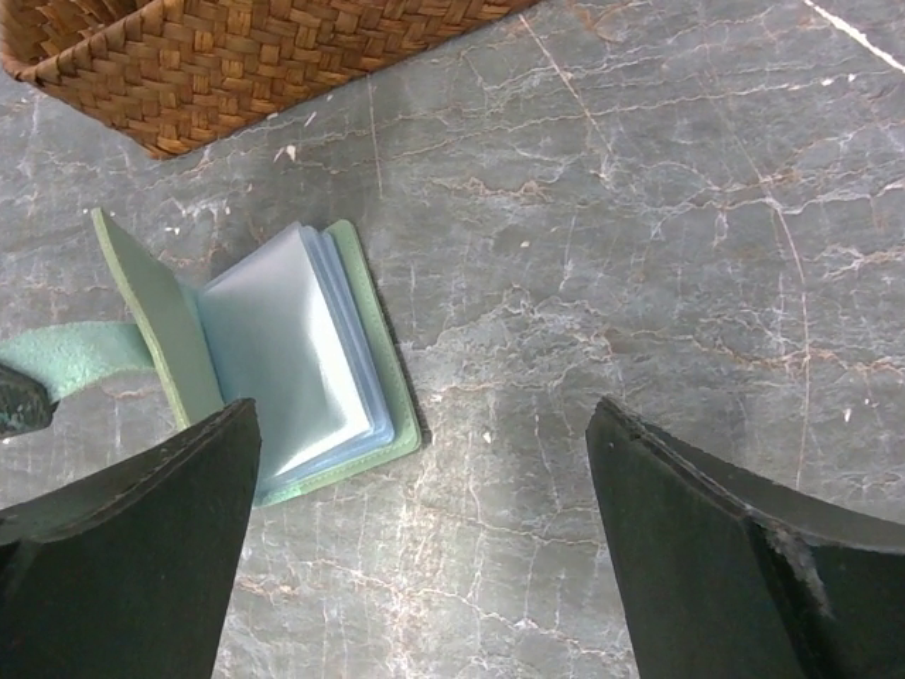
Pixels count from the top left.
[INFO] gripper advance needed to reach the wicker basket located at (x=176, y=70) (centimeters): 16.1
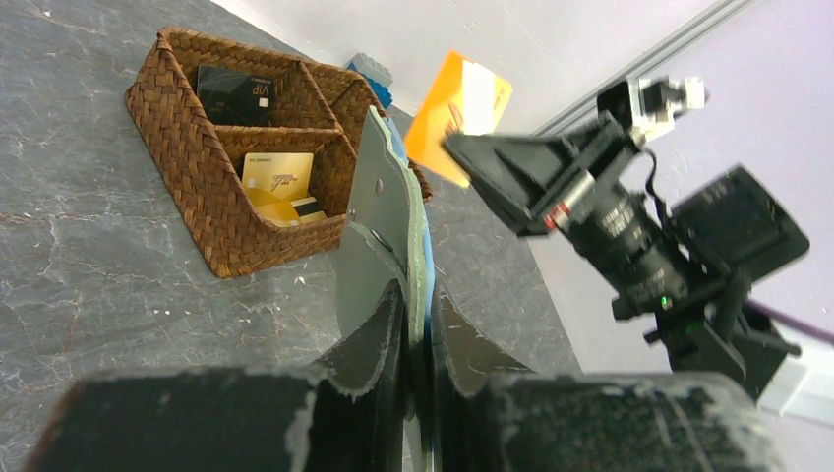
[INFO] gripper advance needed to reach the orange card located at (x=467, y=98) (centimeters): 18.4
